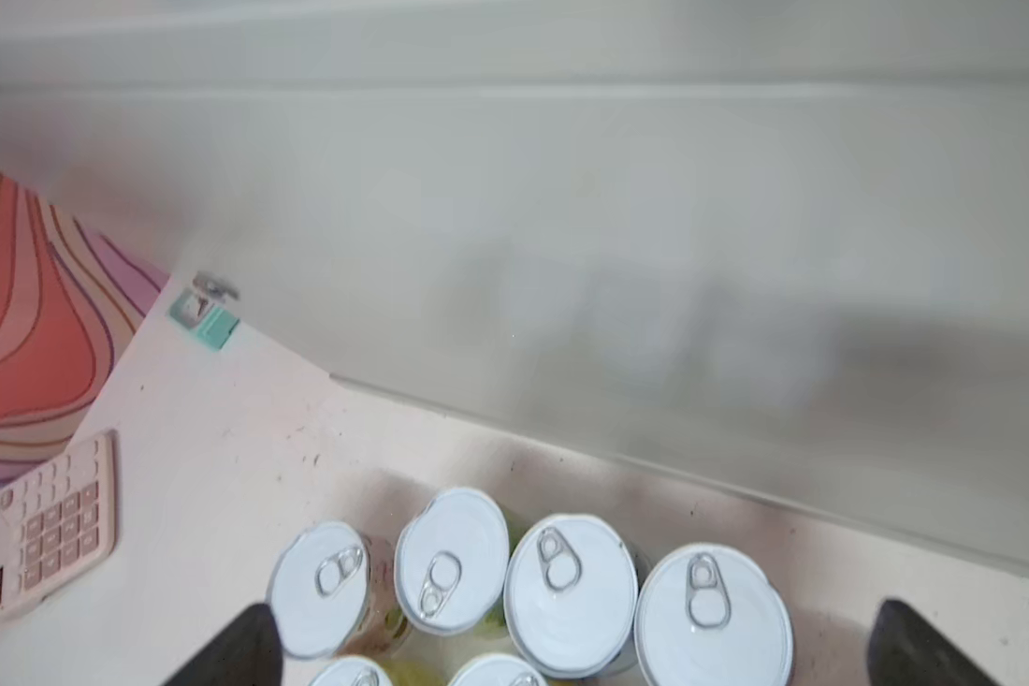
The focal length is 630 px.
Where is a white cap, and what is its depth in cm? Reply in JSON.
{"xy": [716, 633], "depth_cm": 30.2}
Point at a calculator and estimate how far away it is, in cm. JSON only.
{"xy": [23, 539], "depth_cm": 55.0}
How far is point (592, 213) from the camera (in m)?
0.153
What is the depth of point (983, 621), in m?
0.318
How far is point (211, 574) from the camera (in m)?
0.492
